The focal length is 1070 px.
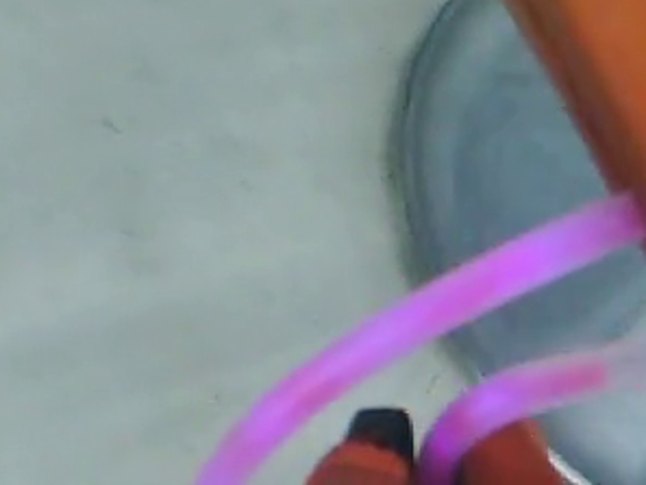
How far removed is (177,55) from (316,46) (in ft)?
0.157

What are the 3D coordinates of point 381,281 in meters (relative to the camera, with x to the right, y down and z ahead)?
(0.018, 0.012, 0.335)

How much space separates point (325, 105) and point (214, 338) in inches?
3.65

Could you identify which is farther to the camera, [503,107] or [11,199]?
[503,107]

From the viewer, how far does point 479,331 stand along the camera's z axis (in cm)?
32.7

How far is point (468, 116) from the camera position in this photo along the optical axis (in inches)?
14.46

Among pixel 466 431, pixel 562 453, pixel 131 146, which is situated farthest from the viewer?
pixel 131 146

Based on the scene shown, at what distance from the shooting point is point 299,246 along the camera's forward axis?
1.100 feet

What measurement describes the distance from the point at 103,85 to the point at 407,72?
103mm

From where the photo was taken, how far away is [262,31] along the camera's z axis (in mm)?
372

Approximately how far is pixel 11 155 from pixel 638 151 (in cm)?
27.6

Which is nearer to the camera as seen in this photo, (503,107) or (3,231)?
(3,231)

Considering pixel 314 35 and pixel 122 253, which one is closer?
pixel 122 253

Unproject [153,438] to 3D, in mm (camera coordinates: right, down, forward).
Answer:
(-46, 53, 301)

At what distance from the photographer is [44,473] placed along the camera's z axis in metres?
0.292

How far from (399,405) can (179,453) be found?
2.53 inches

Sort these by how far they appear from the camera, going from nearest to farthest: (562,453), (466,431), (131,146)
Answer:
(466,431) → (562,453) → (131,146)

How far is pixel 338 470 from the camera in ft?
0.330

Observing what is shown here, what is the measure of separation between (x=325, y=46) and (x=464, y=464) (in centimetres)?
28.7

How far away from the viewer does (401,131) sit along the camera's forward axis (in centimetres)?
36.2

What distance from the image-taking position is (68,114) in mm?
344

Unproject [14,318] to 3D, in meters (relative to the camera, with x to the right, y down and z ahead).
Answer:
(-0.085, 0.021, 0.310)

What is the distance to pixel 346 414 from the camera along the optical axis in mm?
313
